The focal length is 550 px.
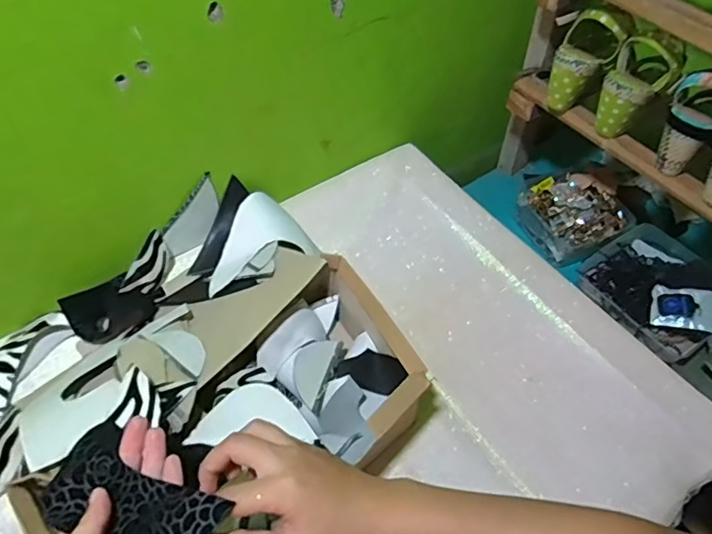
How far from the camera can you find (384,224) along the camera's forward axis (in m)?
0.778

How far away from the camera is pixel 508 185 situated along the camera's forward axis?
105.1cm

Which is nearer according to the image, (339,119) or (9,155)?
(9,155)

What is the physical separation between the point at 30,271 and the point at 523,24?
791mm

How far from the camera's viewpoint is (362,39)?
69.7cm

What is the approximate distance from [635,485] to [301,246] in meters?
0.473

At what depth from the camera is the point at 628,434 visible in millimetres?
591

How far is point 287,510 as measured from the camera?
14.36 inches

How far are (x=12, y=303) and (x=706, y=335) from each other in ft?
2.888

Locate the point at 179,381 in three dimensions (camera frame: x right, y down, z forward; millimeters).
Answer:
(-167, 109, 556)

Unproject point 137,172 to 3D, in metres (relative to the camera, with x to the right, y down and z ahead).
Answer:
(-0.242, -0.108, 0.634)

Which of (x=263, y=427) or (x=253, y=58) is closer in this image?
(x=263, y=427)

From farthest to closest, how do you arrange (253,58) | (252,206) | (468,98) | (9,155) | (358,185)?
(468,98)
(358,185)
(252,206)
(253,58)
(9,155)

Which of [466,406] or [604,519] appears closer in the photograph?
[604,519]

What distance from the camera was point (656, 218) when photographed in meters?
0.984

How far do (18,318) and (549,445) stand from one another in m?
0.628

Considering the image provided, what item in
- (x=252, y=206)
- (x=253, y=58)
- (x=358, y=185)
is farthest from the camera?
(x=358, y=185)

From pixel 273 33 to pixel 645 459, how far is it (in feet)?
2.046

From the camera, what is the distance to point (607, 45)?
2.529ft

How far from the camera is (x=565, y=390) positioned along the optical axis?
628 millimetres

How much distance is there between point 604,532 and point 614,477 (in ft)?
0.780

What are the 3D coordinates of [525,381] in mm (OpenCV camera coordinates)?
(202, 135, 641)

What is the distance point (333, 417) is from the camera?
0.575 meters
